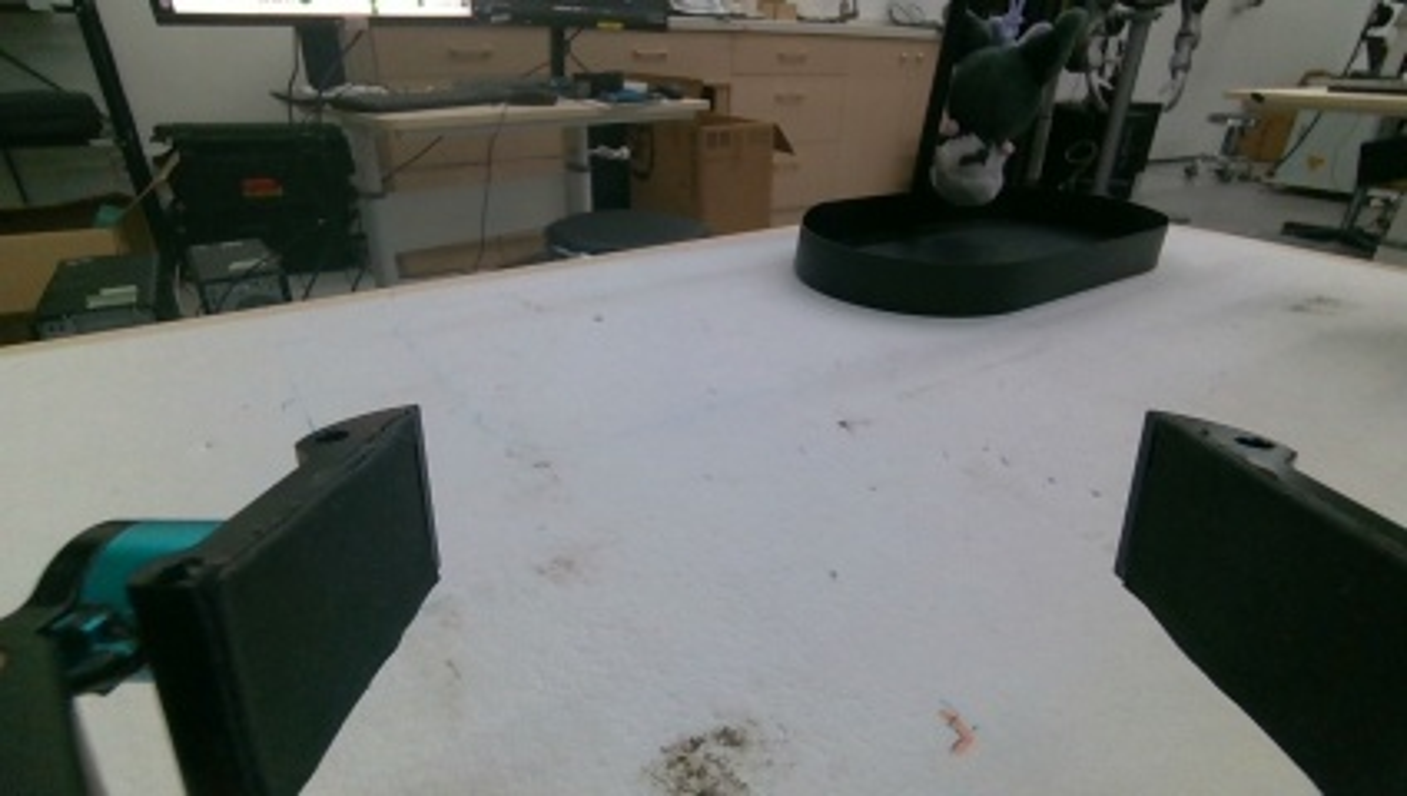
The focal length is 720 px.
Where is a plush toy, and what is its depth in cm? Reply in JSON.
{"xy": [1010, 67], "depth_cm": 44.6}
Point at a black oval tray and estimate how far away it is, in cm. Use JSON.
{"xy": [970, 273], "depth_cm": 37.5}
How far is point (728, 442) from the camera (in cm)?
26.1
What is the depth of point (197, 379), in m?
0.296
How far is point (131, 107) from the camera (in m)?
2.360
